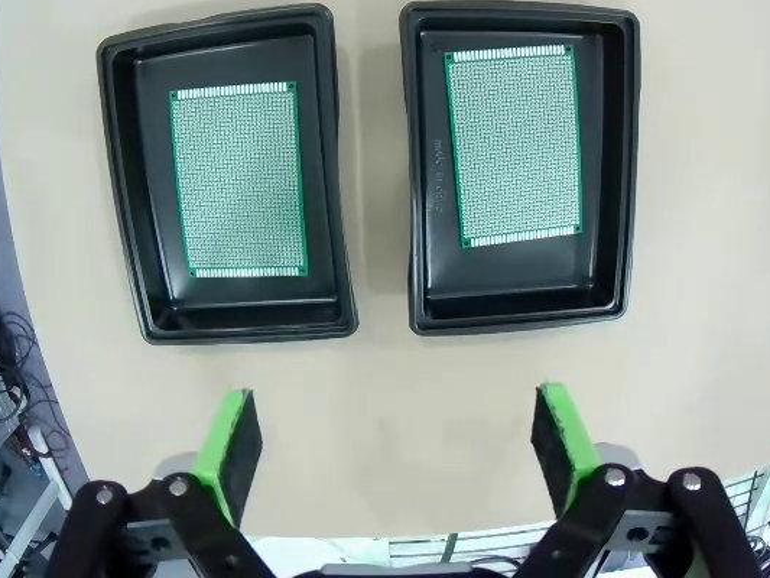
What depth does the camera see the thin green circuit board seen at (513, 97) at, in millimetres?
About 299 mm

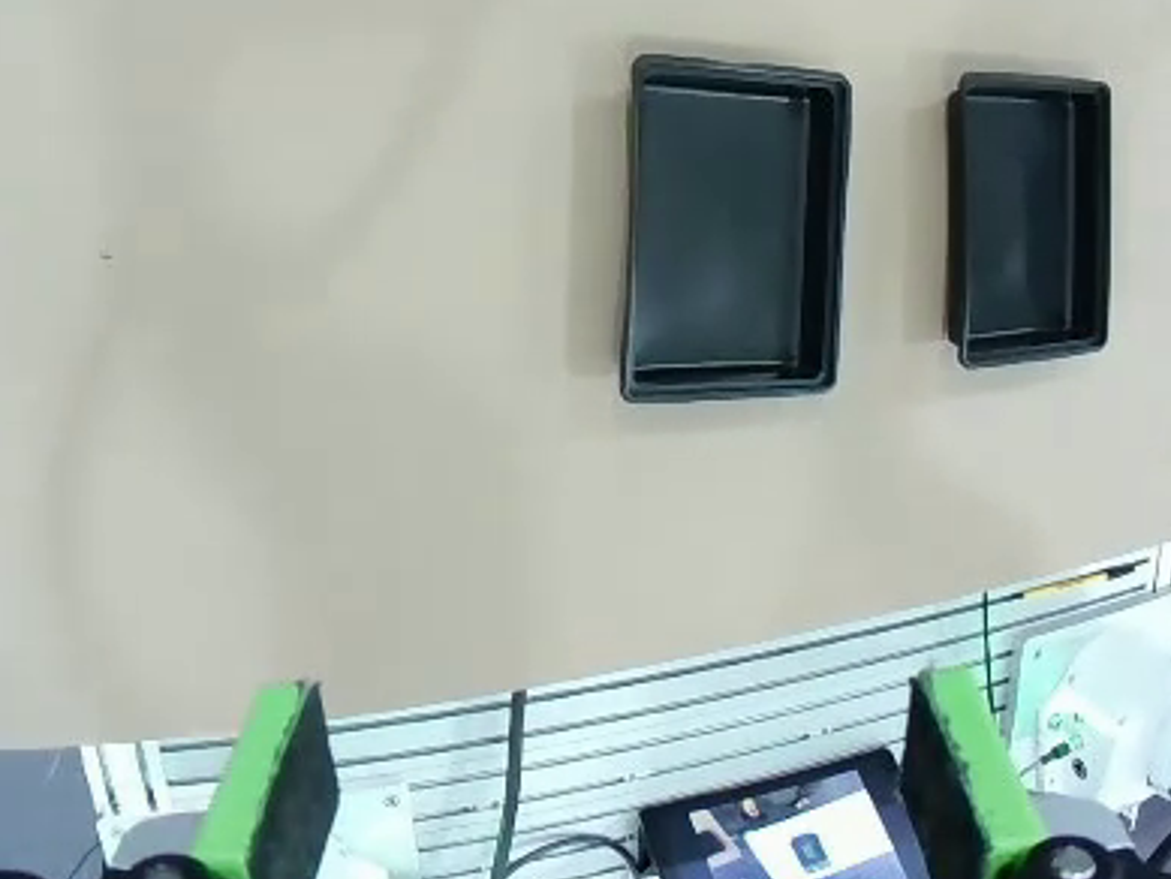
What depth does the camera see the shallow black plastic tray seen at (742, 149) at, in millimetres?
About 627 mm

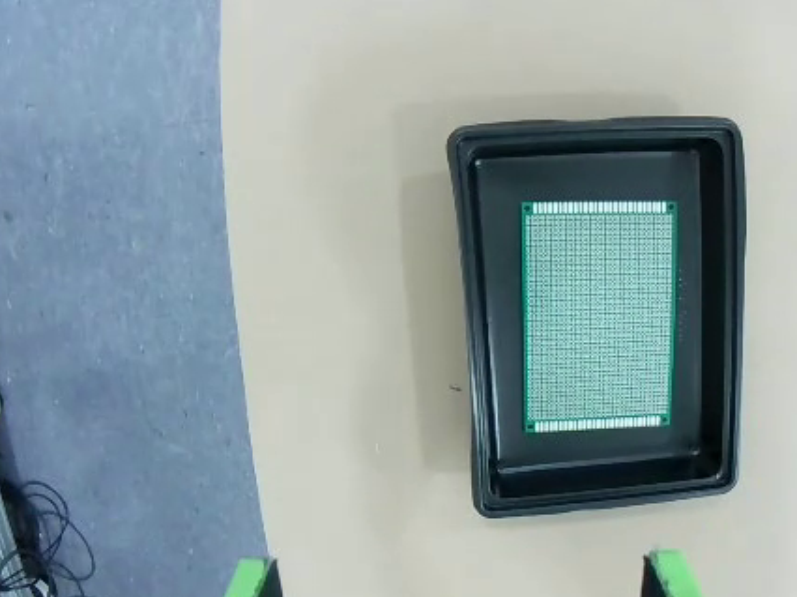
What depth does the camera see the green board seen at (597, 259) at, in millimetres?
About 329 mm

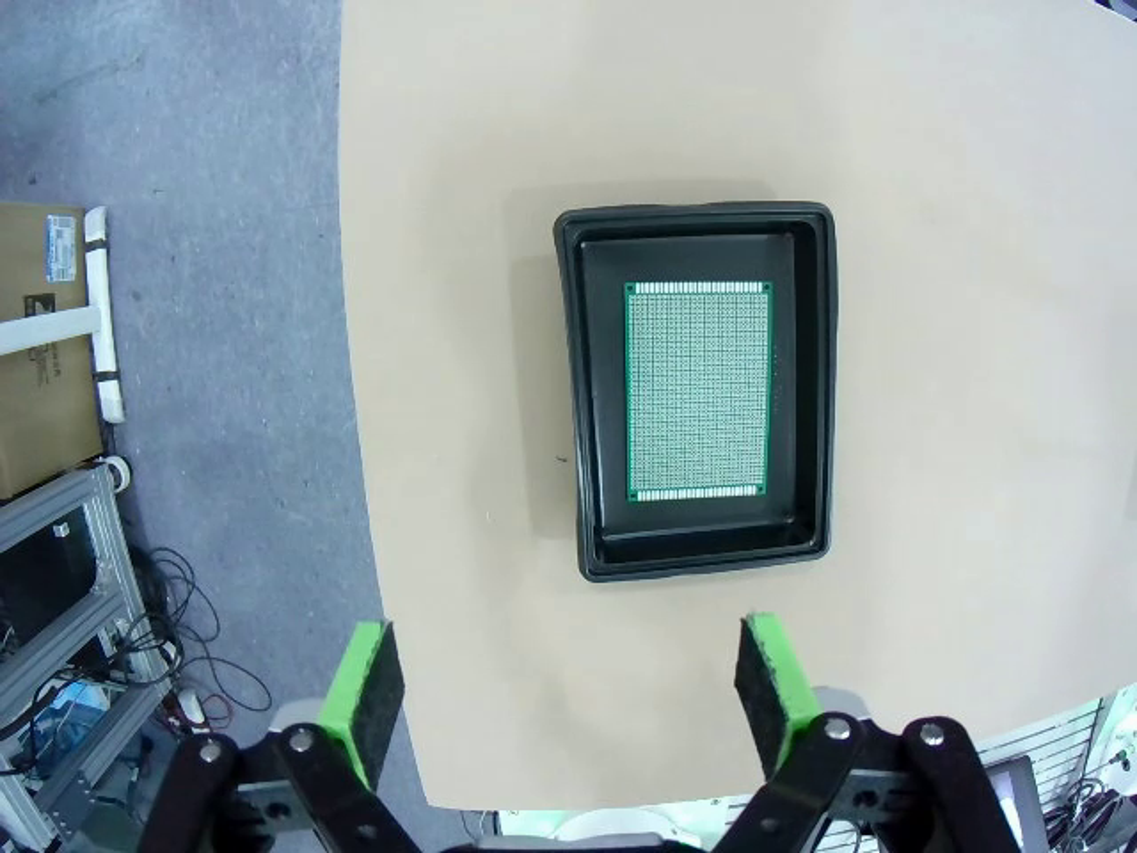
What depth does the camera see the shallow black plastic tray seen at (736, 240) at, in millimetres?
About 315 mm

